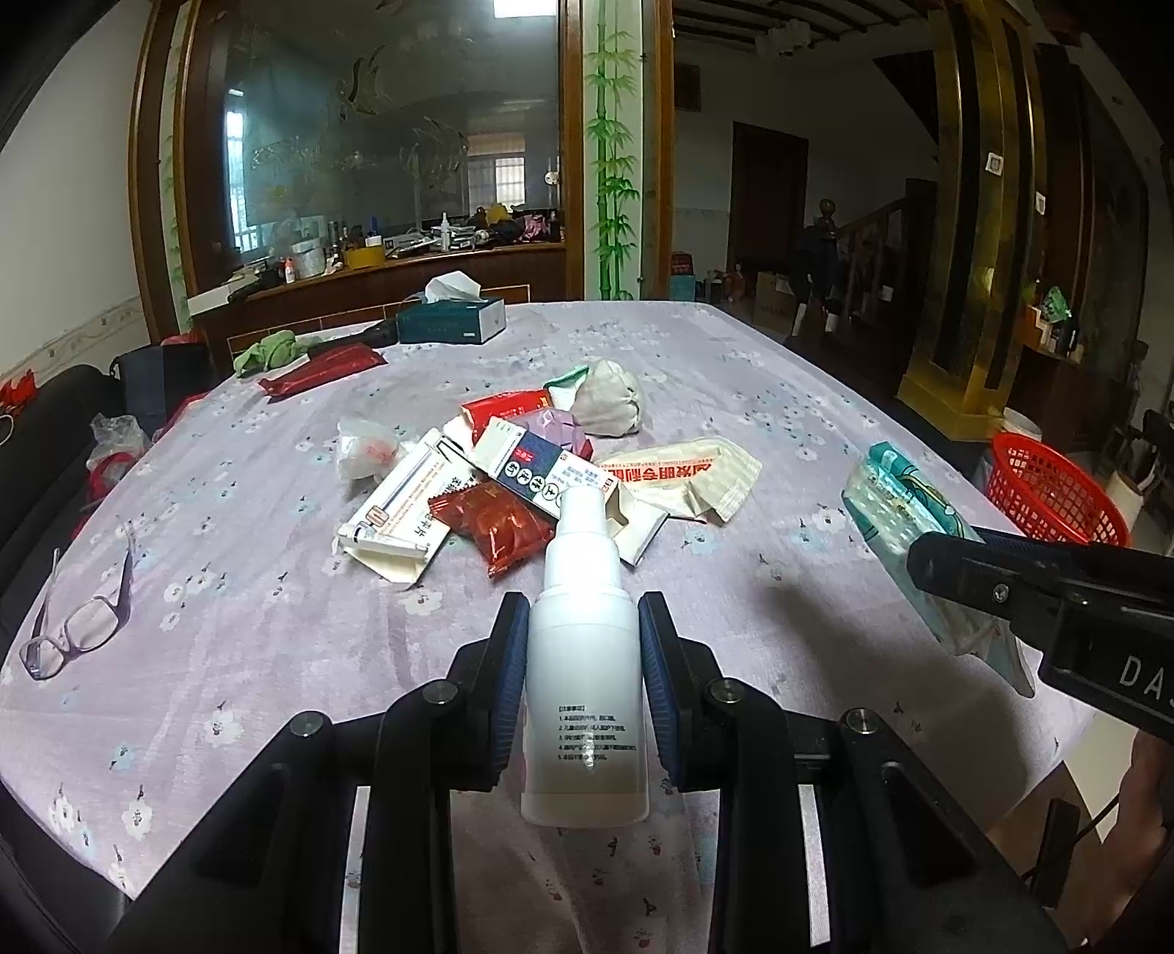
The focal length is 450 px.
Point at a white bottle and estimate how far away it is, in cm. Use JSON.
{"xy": [585, 687], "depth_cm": 9.3}
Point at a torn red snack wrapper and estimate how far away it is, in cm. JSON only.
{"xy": [507, 531], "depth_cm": 23.3}
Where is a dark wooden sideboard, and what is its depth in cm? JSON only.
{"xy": [515, 273], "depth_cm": 110.2}
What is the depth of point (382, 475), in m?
0.290
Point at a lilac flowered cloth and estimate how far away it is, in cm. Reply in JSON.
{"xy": [250, 627], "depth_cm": 19.7}
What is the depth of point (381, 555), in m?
0.230
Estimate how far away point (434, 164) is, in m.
1.003
